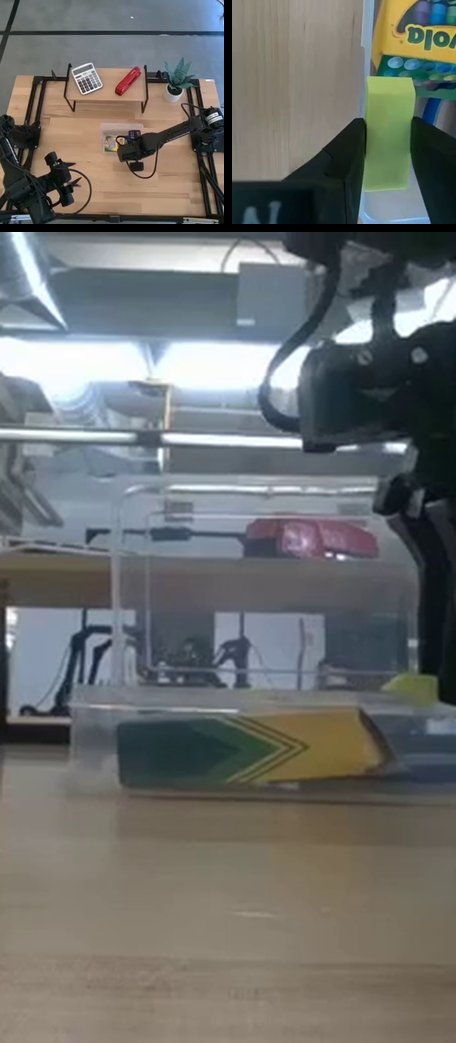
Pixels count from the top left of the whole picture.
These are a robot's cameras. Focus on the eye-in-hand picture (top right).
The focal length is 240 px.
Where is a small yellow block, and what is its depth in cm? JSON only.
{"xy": [388, 116], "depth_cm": 10.3}
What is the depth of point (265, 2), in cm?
13.3
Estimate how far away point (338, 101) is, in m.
0.15
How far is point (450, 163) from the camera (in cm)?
6.6
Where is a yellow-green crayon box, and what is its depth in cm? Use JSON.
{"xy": [453, 17], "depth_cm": 12.0}
